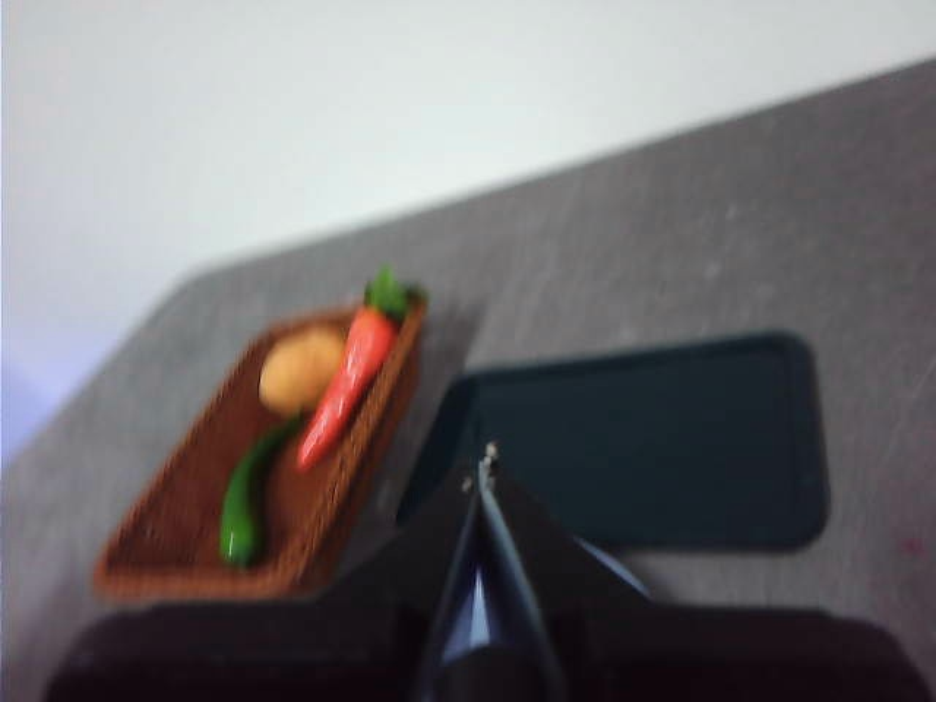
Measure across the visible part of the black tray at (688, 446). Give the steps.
Actual size ≈ 26.4 cm
Edges: (427, 440), (821, 440)
Apparent size = 821 - 427 = 394 px
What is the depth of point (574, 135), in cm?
74.0
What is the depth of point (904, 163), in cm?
51.2
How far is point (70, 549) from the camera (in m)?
0.602
